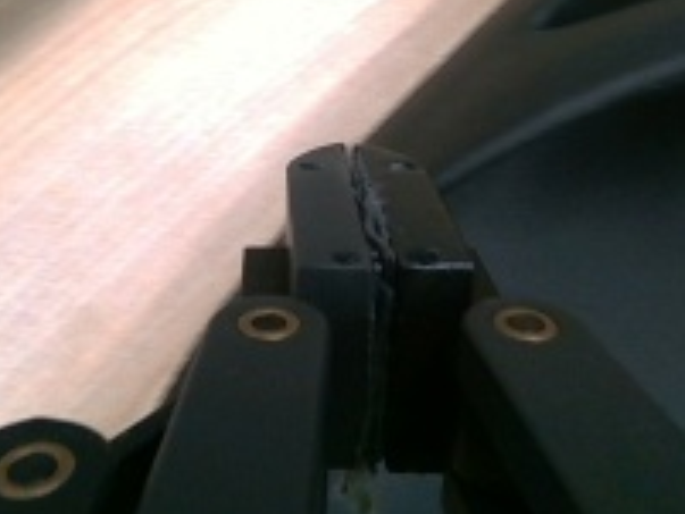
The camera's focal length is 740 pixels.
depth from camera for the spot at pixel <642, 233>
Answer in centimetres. I'd estimate 17.4 centimetres.
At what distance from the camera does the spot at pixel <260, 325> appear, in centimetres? About 7.9 centimetres.
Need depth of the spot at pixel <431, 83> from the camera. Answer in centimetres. 16.5 centimetres from the camera.
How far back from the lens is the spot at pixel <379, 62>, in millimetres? 167 millimetres from the camera.
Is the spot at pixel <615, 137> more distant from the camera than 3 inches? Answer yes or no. yes
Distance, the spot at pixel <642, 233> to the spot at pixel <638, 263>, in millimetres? ~7 millimetres
